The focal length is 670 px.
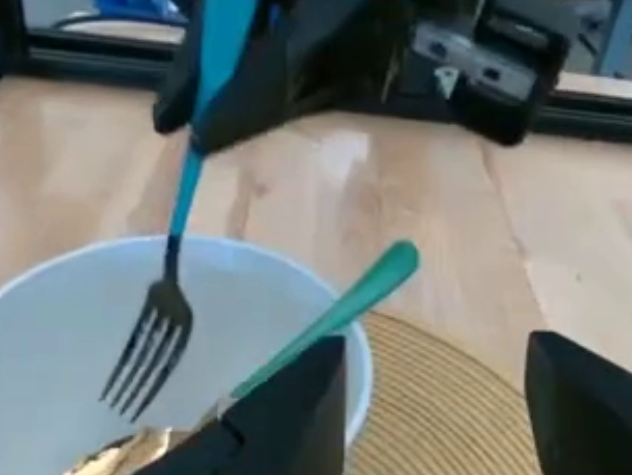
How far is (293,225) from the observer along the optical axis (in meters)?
0.456

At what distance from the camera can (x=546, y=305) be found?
408 mm

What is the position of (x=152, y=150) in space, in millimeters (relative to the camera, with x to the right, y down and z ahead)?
(-123, -66, 522)

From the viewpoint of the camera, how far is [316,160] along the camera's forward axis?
535mm

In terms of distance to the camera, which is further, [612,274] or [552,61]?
[612,274]

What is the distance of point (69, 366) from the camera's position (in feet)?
0.960

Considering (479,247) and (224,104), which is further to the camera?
(479,247)

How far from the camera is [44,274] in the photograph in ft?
0.929

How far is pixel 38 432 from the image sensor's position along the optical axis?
274 millimetres

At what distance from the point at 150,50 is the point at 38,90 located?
107 mm

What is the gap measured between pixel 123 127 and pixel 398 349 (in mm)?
310

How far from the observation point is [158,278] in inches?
11.94

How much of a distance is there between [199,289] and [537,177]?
34.7 centimetres

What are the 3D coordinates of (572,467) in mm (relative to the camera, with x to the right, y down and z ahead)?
(33, 30, 84)

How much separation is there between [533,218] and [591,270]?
6.5 cm

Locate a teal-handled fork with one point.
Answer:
(177, 241)

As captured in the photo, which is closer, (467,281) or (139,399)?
(139,399)

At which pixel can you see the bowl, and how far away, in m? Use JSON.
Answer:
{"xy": [17, 355], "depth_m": 0.274}

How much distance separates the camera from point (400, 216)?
1.564 feet
